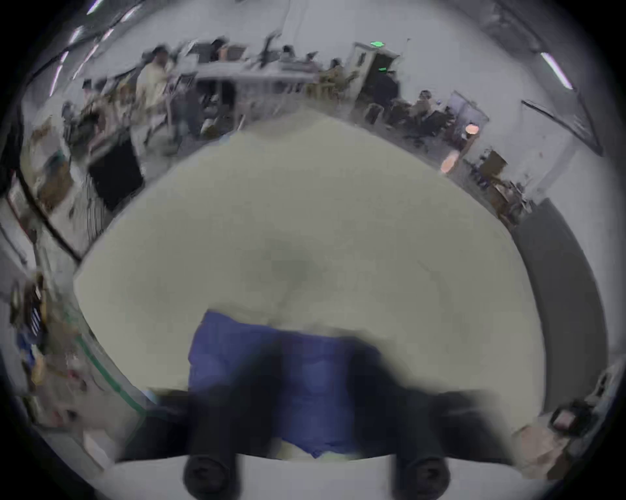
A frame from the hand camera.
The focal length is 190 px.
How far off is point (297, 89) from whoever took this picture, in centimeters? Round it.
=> 339
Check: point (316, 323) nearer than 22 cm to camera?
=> No.
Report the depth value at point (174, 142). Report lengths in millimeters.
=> 1391
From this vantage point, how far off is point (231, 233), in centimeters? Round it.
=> 38
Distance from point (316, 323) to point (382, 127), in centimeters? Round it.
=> 434
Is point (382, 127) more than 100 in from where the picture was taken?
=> Yes.
